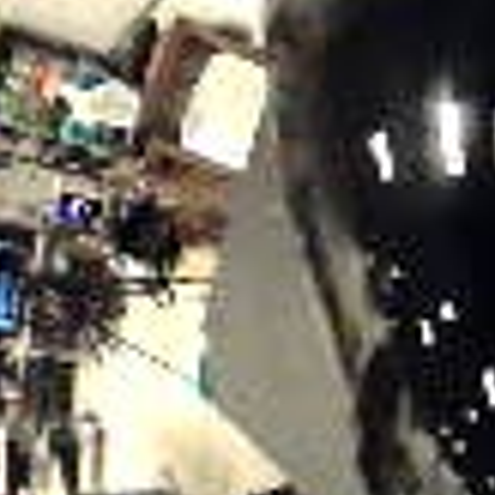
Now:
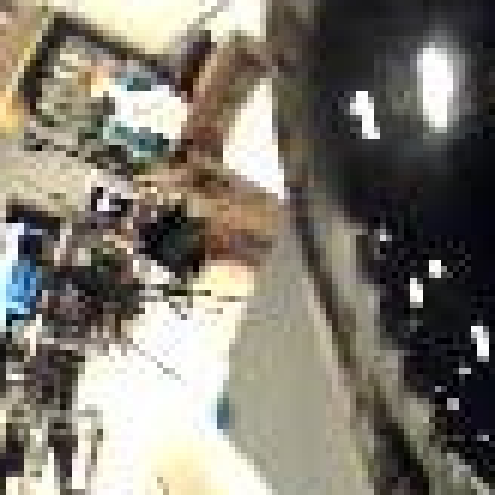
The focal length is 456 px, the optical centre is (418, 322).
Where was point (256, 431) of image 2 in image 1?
[235, 390]
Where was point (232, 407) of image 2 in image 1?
[213, 372]
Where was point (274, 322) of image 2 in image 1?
[247, 294]
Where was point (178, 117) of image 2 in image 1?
[131, 108]
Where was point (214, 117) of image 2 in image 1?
[167, 102]
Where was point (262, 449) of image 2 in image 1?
[243, 408]
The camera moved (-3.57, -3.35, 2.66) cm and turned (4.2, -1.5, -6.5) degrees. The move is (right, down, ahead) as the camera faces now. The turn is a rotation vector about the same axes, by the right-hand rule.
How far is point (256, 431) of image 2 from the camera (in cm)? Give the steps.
Same point in image 1: (235, 390)
Lens distortion: too large to triangulate
Depth by eye ≈ 61.5 cm
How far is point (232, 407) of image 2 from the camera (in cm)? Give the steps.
Same point in image 1: (213, 372)
Lens distortion: too large to triangulate
Depth by eye ≈ 67.4 cm
